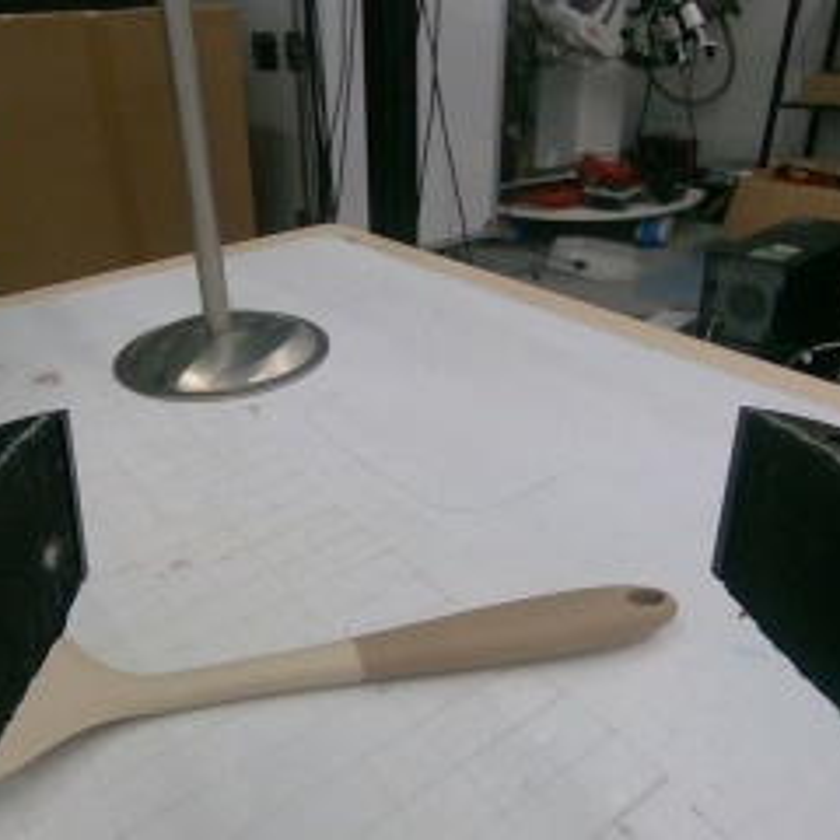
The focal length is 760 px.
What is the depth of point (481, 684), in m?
0.26
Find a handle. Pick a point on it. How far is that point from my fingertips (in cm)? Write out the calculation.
Where the fingertips would meet: pixel (378, 463), depth ≈ 11.2 cm
Handle: pixel (572, 621), depth ≈ 26.2 cm
Forward = object depth − fingertip depth = 26.2 − 11.2 = 15.0 cm
Right of the fingertips ≈ 7.9 cm
Down from the fingertips ≈ 6.3 cm
Distance = √(forward² + right² + down²) = √(15.0² + 7.9² + 6.3²) = 18.1 cm
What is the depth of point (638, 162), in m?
3.14
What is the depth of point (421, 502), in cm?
35.7
